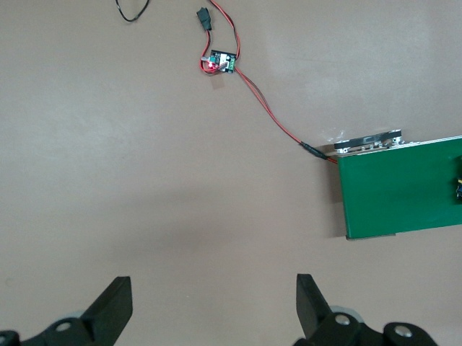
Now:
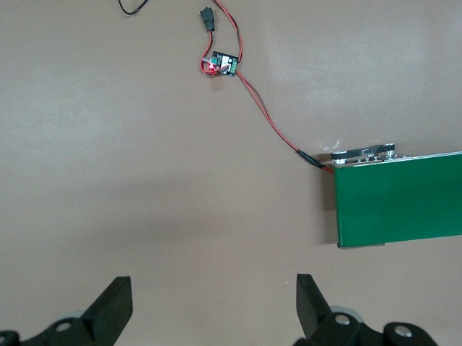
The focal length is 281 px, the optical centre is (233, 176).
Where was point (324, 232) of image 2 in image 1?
[333, 224]
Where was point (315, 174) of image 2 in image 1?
[320, 166]
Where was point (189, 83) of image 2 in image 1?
[190, 83]
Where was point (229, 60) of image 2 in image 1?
[227, 57]
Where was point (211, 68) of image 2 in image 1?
[211, 66]
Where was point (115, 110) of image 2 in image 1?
[122, 114]
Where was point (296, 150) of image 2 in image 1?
[299, 142]
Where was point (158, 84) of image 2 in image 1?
[160, 86]
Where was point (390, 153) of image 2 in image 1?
[397, 139]
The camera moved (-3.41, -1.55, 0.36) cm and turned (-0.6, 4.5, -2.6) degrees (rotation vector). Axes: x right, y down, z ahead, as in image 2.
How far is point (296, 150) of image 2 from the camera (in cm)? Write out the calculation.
In image 1: (299, 142)
Lens distortion: small
Without the rotation = (299, 142) rotated by (0.6, -4.5, 2.6) degrees = (278, 142)
Shift in x = 278 − 296 = -18 px
Pixels from centre = 278 − 233 = 45 px
Depth = (focal length × move right − pixels from centre × move ahead) ÷ shift = (281 × (-3.41) − 45 × 0.36) ÷ (-18) = (-958.21 − 16.2) ÷ (-18) = -974.41 ÷ (-18) = 54.1 cm
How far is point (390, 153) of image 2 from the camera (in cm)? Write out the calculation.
In image 1: (397, 139)
Lens distortion: small
Without the rotation = (397, 139) rotated by (0.6, -4.5, 2.6) degrees = (370, 144)
Shift in x = 370 − 390 = -20 px
Pixels from centre = 370 − 233 = 137 px
Depth = (focal length × move right − pixels from centre × move ahead) ÷ shift = (281 × (-3.41) − 137 × 0.36) ÷ (-20) = (-958.21 − 49.32) ÷ (-20) = -1007.53 ÷ (-20) = 50.4 cm
